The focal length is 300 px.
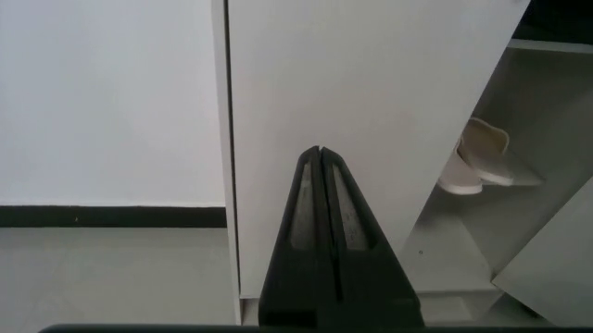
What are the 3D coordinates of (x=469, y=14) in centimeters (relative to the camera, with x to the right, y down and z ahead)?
(10.2, -9.0, 17.7)

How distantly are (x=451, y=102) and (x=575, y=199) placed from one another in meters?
0.23

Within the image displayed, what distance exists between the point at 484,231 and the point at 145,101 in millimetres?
527

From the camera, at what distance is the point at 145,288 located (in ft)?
1.55

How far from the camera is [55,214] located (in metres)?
0.52

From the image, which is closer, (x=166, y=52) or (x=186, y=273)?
(x=166, y=52)

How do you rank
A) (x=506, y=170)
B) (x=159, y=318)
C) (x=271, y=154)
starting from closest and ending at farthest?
(x=271, y=154) < (x=506, y=170) < (x=159, y=318)

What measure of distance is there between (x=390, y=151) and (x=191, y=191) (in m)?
0.38

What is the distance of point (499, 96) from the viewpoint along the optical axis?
17.22 inches

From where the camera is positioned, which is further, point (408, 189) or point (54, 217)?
point (54, 217)

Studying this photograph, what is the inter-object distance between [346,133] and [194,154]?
1.047 feet

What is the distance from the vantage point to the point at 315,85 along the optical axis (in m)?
0.19

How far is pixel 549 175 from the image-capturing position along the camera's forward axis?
35.4cm

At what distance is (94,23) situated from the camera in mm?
355

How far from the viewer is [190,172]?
49.0 cm

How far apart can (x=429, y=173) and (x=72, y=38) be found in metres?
0.43

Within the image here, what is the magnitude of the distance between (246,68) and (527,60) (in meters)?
0.40

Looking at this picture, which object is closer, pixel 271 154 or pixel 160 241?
pixel 271 154

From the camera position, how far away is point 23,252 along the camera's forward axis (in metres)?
0.50

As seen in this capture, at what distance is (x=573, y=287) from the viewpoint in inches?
13.61

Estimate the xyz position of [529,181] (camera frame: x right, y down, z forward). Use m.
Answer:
(0.273, 0.015, 0.352)

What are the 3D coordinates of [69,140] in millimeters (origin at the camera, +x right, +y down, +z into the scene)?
(-329, -42, 443)

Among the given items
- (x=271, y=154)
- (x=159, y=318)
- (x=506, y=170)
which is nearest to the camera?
(x=271, y=154)
